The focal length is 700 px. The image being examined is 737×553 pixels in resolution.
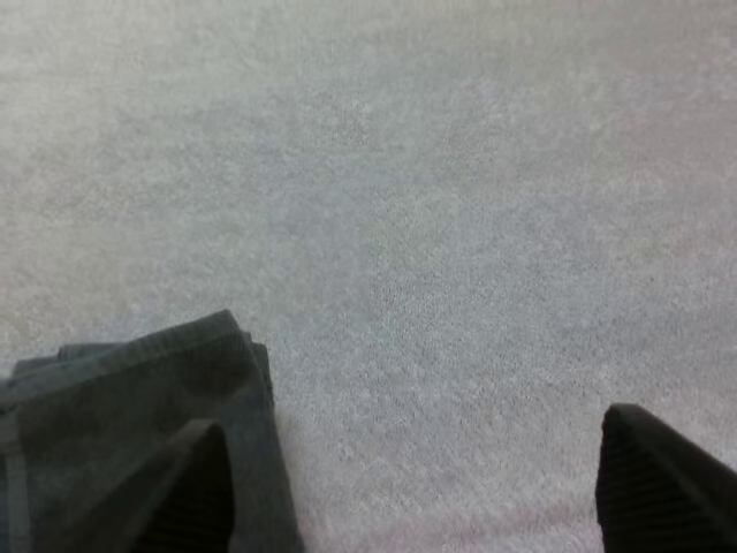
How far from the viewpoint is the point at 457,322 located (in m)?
0.464

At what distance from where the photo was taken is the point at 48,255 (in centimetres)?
45.5

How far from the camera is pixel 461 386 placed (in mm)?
445

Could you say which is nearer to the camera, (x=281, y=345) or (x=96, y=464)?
(x=96, y=464)

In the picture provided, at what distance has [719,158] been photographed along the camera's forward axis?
0.543 m

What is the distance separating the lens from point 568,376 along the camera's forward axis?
1.493 ft

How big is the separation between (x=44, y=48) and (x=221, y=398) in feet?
1.048

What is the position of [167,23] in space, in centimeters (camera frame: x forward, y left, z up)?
(54.3, 16.6, 20.4)

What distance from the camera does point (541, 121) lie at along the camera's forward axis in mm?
541

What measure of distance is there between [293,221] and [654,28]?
35.5 centimetres

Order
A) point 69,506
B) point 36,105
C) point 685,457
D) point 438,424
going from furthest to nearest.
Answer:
point 36,105, point 438,424, point 69,506, point 685,457

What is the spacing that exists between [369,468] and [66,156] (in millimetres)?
296

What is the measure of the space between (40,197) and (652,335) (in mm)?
419

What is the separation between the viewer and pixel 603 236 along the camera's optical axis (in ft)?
1.651

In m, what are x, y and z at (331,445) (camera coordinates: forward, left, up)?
(0.422, 0.031, -0.094)

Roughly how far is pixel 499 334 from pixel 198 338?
0.196m

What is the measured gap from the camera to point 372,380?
17.36 inches

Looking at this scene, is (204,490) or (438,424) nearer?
(204,490)

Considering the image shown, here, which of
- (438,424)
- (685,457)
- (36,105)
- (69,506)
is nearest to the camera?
(685,457)

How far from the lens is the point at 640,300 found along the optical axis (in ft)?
1.588

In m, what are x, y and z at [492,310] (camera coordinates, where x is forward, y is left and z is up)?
(0.470, -0.073, -0.014)

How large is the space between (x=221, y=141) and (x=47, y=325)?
0.562ft
